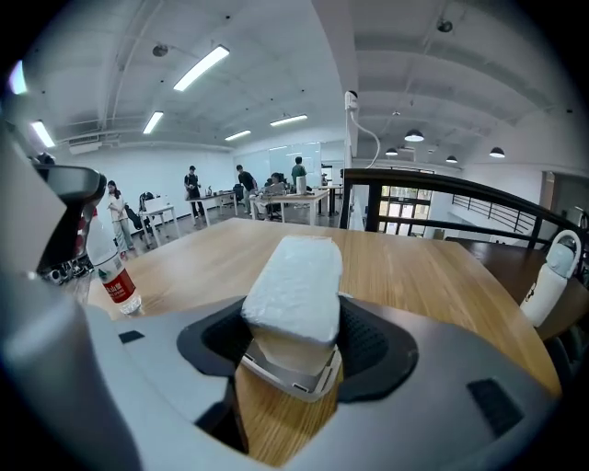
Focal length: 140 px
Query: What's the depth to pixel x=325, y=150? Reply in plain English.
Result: Maybe 15.2 ft.
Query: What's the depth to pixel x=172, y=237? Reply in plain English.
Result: Maybe 8.7 ft.
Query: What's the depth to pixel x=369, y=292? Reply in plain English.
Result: Maybe 0.8 ft.
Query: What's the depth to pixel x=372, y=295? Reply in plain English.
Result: Maybe 0.8 ft.
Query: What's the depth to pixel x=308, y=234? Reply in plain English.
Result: Maybe 1.8 ft.
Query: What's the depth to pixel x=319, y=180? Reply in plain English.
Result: Maybe 15.8 ft.
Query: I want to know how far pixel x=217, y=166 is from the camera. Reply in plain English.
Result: Maybe 17.3 ft.
